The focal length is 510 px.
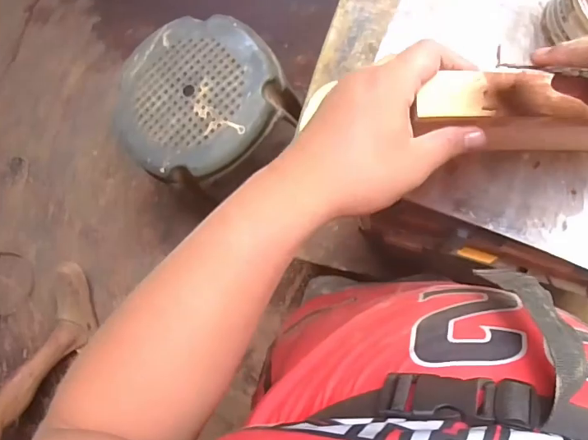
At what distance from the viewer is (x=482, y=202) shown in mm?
500

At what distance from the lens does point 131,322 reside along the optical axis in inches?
11.94

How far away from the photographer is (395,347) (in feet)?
0.907

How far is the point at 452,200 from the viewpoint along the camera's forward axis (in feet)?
1.653

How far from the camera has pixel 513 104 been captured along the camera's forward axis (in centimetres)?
32.0

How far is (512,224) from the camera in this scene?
0.496m
